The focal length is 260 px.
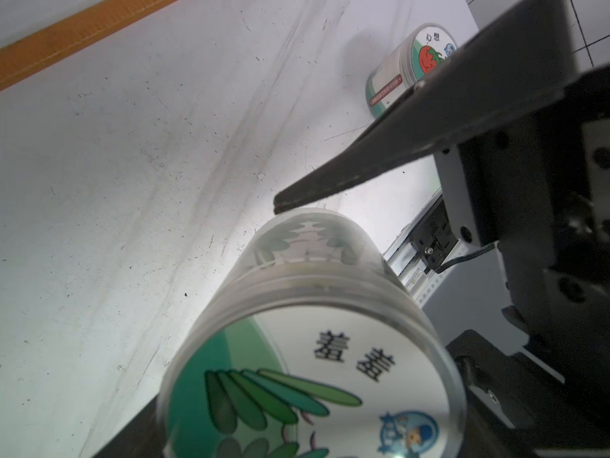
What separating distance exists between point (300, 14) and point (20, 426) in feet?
1.573

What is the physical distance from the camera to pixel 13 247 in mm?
223

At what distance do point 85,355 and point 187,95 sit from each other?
0.255 meters

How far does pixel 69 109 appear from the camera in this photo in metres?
0.234

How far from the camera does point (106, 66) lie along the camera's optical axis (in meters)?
0.244

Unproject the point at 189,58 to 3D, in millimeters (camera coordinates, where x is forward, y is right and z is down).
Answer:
(270, -120, -166)

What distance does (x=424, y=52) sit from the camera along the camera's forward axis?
0.278 meters

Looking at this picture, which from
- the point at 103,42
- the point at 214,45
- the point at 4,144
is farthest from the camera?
the point at 214,45

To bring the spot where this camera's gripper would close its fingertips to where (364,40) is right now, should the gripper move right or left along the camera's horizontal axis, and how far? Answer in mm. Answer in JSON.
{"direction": "right", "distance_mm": 79}

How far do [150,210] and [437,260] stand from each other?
15.33 inches

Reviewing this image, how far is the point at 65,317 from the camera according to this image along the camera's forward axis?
0.236 metres

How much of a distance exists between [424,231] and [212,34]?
35.8 centimetres

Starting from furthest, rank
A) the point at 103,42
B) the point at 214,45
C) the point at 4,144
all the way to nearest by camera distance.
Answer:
the point at 214,45
the point at 103,42
the point at 4,144

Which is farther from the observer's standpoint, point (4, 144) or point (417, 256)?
point (417, 256)

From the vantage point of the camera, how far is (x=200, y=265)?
278 mm

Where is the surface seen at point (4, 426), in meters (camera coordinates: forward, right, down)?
(0.223, -0.256, 0.157)

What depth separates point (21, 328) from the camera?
22.5 cm

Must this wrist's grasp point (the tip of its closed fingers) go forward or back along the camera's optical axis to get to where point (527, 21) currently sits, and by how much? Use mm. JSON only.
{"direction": "back", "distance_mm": 39}

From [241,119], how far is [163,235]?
5.69 inches

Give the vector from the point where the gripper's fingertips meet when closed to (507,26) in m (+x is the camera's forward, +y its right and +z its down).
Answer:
(-0.038, 0.044, -0.094)

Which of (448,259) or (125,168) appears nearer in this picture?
(125,168)

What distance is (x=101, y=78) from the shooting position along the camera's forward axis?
0.242 m

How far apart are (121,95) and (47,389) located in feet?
0.849

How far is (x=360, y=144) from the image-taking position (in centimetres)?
8.1

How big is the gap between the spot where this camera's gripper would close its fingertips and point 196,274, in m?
0.216

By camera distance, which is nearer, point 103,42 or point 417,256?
point 103,42

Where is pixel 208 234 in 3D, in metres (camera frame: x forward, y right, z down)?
(0.281, -0.104, 0.006)
